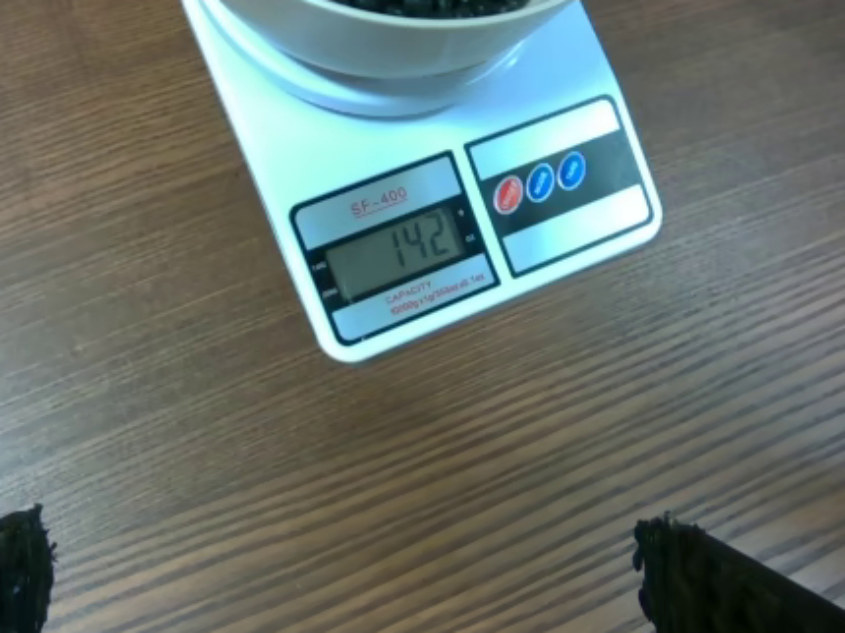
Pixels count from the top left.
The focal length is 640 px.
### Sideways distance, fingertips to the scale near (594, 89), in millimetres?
right by 94

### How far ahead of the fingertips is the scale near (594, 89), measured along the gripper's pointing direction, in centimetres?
20.0

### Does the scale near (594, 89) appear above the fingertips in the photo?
yes

